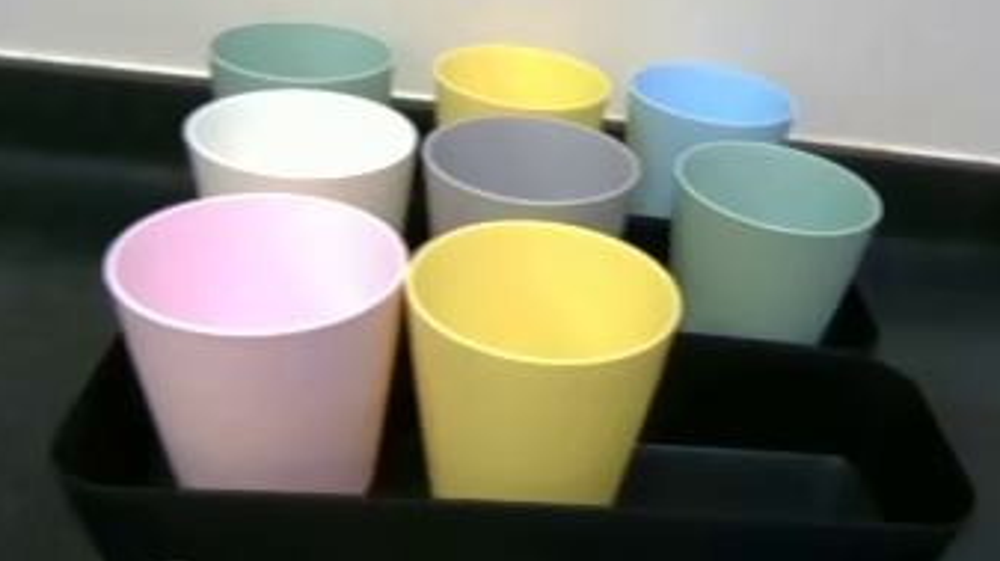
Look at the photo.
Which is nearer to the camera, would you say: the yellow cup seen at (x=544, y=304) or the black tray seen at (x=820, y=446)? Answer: the yellow cup
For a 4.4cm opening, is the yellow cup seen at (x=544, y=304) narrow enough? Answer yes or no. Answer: no
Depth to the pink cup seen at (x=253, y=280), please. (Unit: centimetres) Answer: 28.2cm
